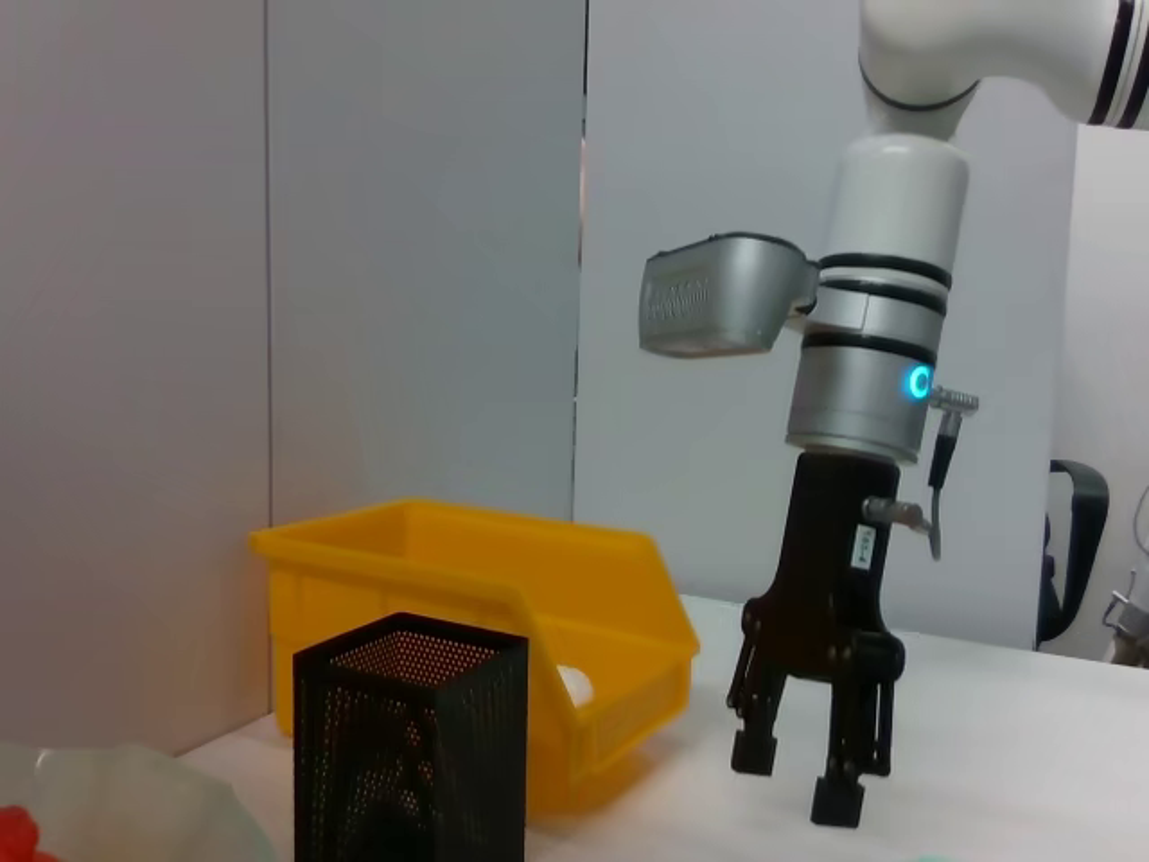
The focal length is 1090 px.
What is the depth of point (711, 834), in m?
0.536
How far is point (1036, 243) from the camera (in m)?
0.844
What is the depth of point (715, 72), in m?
0.922
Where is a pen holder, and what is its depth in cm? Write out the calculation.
Position in the image: (410, 737)
Endpoints: (293, 737), (526, 737)
Apparent size = 526 − 293 = 233 px
Real size ≈ 9.7 cm
Distance from the camera = focal length × real size / apparent size = 1090 × 9.7 / 233 = 45.4 cm
